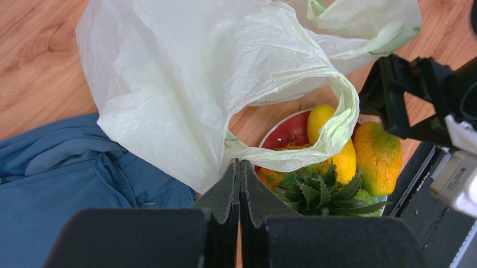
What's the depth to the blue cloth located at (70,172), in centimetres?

approximately 28.2 cm

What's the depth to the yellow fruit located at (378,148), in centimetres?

approximately 32.2 cm

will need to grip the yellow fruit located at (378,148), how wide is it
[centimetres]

approximately 5.7 cm

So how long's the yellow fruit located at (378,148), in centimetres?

approximately 10.5 cm

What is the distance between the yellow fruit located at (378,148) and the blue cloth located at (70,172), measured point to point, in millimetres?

approximately 388 mm

